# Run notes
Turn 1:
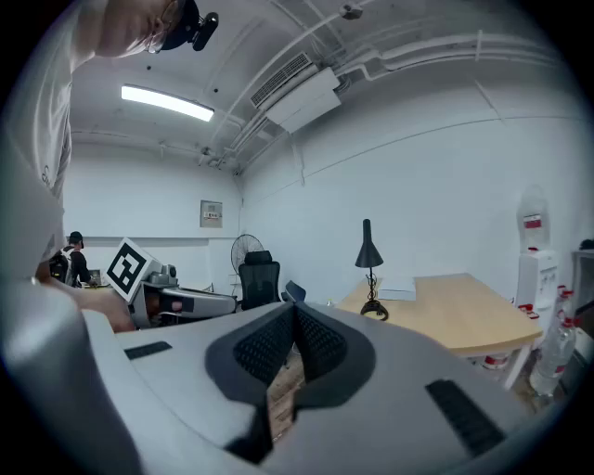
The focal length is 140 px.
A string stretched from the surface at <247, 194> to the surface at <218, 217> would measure 2.7 feet.
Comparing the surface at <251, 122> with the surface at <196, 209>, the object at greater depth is the surface at <196, 209>.
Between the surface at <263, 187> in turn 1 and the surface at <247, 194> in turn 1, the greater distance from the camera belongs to the surface at <247, 194> in turn 1.
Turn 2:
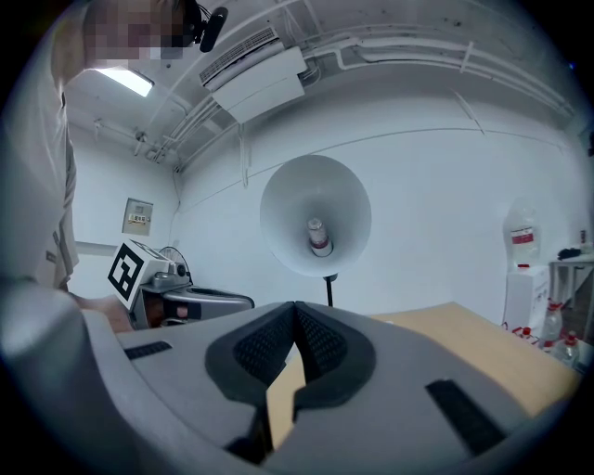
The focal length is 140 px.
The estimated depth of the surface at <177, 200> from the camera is 7.0 feet.
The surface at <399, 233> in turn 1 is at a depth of 3.9 feet.
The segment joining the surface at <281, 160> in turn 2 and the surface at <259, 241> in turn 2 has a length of 2.7 feet.
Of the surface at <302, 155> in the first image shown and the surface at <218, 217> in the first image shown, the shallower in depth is the surface at <302, 155> in the first image shown.
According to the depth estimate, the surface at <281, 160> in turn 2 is 4.3 feet from the camera.
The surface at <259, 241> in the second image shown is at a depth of 4.2 feet.
